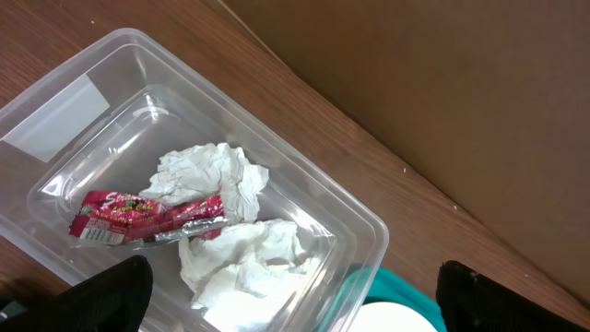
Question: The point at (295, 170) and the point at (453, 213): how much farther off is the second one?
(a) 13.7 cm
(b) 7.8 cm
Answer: a

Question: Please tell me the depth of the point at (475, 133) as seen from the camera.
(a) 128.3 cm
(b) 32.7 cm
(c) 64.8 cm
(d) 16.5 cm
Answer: b

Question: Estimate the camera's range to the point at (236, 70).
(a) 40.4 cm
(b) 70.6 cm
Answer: a

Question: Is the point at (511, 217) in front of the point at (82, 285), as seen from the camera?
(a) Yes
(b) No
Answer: b

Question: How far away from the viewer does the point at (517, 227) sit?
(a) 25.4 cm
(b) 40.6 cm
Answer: b

